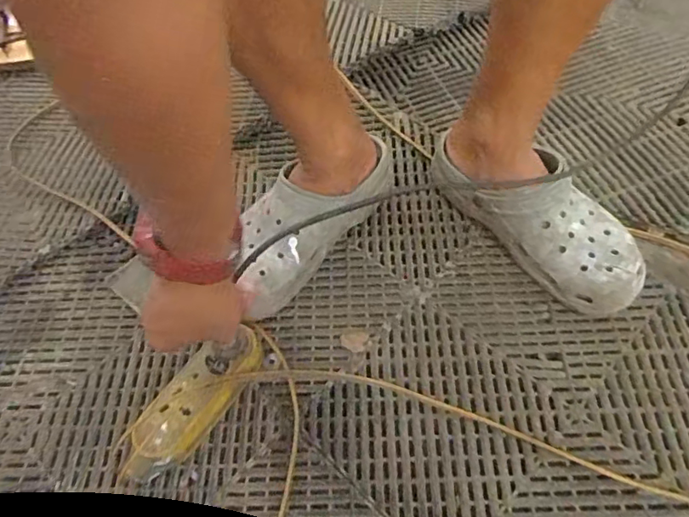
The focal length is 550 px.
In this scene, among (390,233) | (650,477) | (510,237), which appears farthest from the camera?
(390,233)

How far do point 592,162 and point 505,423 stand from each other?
38.6 cm

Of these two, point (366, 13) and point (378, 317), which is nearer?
point (378, 317)

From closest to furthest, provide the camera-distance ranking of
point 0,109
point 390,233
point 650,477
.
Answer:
1. point 650,477
2. point 390,233
3. point 0,109

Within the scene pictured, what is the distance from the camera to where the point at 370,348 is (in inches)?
23.54

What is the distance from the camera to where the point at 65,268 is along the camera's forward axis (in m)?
0.677

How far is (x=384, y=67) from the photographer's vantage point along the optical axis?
849mm

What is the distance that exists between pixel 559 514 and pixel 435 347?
19.4 cm

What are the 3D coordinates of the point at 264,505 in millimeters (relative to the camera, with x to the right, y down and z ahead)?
(-75, 232, 516)

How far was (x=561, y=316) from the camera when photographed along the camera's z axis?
60.9cm

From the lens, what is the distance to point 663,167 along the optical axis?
0.714 meters

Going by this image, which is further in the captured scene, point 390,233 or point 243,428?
point 390,233

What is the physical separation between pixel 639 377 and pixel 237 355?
41.2 cm

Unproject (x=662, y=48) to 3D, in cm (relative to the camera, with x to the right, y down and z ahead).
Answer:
(50.0, -33.2, 86.4)

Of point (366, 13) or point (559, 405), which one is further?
point (366, 13)

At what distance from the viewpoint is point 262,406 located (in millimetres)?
568

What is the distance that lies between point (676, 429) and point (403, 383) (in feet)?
0.867

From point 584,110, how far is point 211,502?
0.701 metres

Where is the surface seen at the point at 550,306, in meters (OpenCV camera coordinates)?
(0.232, 0.054, 0.617)

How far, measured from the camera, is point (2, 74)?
0.909 m

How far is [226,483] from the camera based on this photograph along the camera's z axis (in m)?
0.532

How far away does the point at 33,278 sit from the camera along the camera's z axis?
26.43 inches

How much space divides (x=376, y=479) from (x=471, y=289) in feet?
0.782
